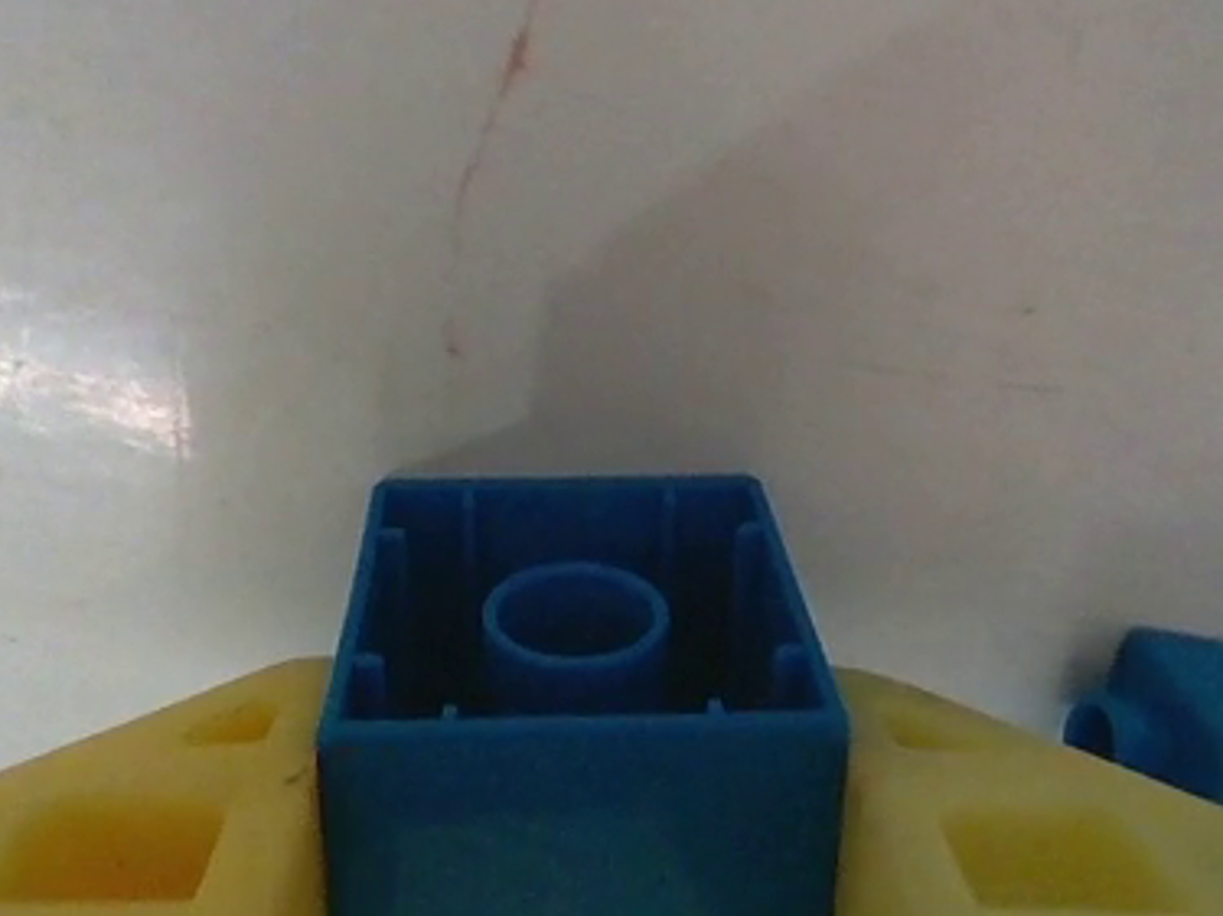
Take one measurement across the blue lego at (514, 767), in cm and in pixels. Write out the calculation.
Physical size ~ 3.0 cm
Edge pixels: (321, 767), (843, 767)
Size in the image = 843 - 321 = 522 px
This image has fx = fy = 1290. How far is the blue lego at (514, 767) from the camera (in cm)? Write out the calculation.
Depth = focal length * physical size / size in the image = 1290 * 3.0 / 522 = 7.4 cm
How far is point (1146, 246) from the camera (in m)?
0.100
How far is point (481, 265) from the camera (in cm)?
9.8
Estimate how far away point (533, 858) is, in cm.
7.6
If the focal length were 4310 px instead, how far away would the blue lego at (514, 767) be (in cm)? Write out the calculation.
Depth = focal length * physical size / size in the image = 4310 * 3.0 / 522 = 24.8 cm
